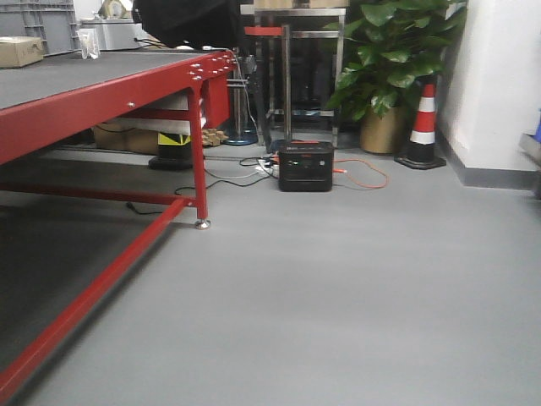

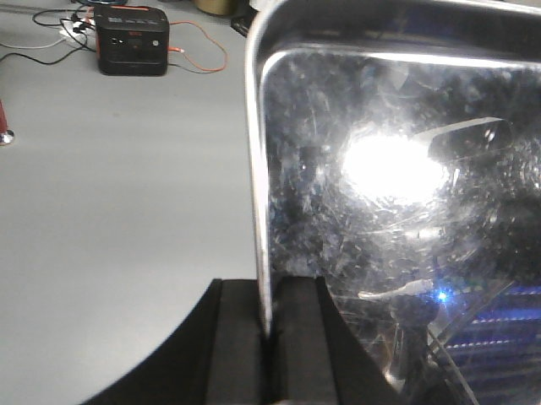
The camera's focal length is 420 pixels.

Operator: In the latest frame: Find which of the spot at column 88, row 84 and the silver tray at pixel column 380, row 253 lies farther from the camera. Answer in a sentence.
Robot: The spot at column 88, row 84 is further.
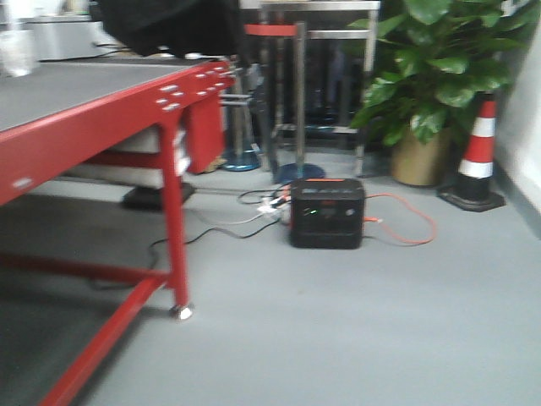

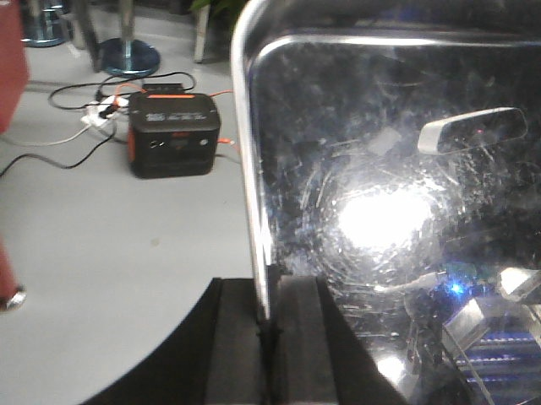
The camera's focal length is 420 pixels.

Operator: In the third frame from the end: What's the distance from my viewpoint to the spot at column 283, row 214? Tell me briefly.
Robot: 13.6 centimeters.
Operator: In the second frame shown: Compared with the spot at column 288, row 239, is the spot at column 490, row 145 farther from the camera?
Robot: yes
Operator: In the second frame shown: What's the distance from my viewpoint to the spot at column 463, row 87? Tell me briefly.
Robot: Around 16.2 centimeters.
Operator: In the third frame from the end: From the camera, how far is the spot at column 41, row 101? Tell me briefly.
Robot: About 206.3 centimeters.
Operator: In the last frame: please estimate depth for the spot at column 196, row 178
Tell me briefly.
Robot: About 181.5 centimeters.
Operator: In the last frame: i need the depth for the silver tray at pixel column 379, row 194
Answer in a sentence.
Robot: I'd say 19.6 centimeters.
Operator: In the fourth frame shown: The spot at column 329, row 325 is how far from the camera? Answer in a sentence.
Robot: I'd estimate 9.2 centimeters.
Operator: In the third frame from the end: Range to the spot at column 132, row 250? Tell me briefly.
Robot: Roughly 133.3 centimeters.
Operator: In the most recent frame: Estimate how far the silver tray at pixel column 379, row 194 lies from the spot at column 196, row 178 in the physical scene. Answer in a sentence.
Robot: They're about 165.3 centimeters apart.
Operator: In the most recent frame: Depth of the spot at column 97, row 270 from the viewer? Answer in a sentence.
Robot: It's 131.4 centimeters away.
